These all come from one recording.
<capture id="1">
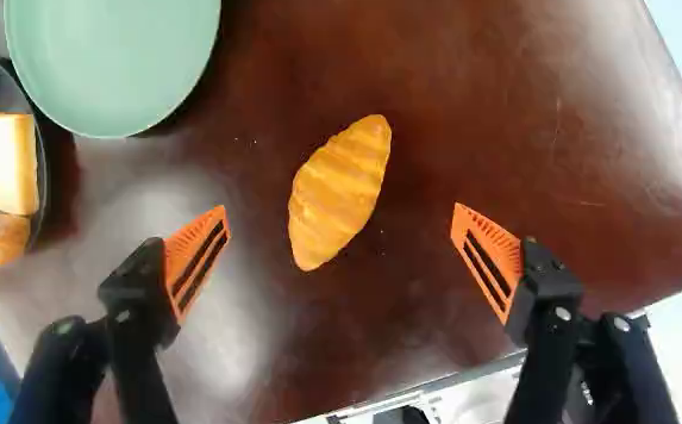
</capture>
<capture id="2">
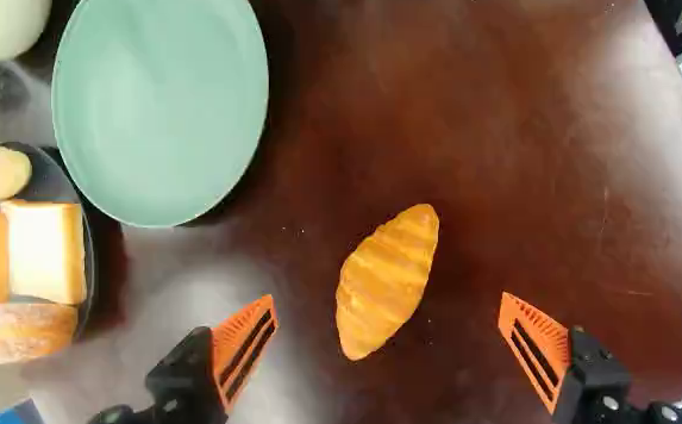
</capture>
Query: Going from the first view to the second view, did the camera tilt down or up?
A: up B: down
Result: A
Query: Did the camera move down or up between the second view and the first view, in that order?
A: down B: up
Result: A
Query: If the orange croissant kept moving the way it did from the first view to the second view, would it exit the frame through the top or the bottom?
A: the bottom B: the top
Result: A
